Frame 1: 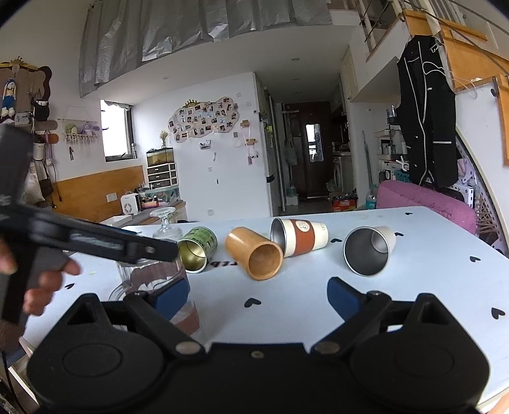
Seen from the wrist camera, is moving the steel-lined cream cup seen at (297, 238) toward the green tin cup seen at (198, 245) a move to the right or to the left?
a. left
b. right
a
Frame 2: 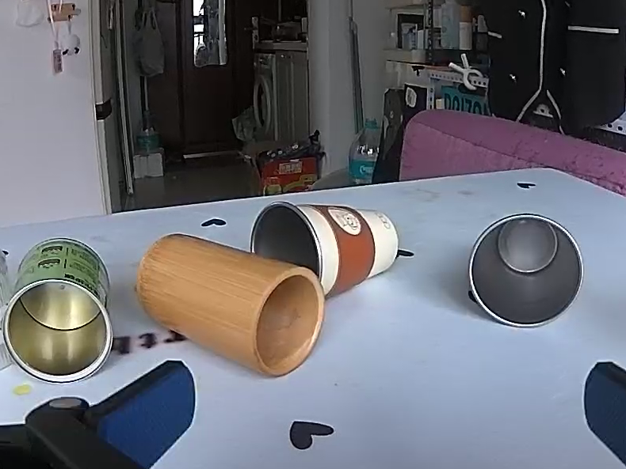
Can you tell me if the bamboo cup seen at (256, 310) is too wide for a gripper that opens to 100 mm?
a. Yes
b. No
b
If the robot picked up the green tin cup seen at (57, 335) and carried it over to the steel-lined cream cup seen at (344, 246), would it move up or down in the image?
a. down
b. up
b
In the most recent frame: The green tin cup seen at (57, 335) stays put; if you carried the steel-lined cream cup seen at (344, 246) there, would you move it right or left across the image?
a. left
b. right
a
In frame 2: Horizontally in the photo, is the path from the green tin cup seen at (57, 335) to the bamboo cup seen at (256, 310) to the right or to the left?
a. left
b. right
b
